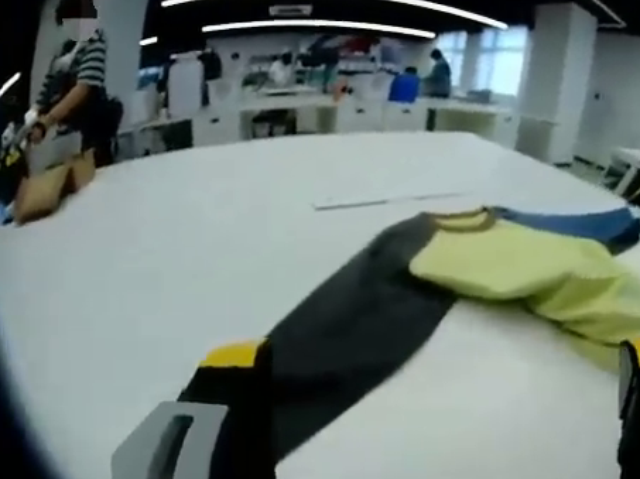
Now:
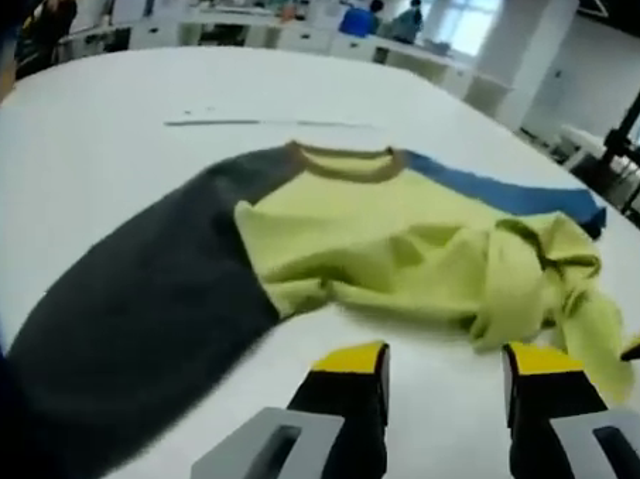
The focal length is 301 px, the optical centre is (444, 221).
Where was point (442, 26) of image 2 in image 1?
[478, 72]
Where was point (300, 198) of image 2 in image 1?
[444, 247]
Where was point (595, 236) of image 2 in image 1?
[632, 243]
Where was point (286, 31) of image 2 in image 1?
[340, 108]
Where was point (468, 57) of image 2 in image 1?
[510, 99]
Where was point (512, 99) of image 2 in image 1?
[559, 132]
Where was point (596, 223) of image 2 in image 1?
[632, 233]
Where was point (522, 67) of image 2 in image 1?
[561, 98]
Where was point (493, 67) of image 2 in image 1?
[535, 104]
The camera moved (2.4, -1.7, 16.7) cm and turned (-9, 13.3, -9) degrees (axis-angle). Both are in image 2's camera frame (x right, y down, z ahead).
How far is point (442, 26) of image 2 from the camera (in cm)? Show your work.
Match in image 1: (478, 72)
Lens distortion: too large to triangulate
Estimated depth ≈ 449.7 cm
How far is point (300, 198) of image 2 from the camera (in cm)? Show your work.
Match in image 1: (444, 247)
Lens distortion: too large to triangulate
Estimated depth ≈ 21.8 cm
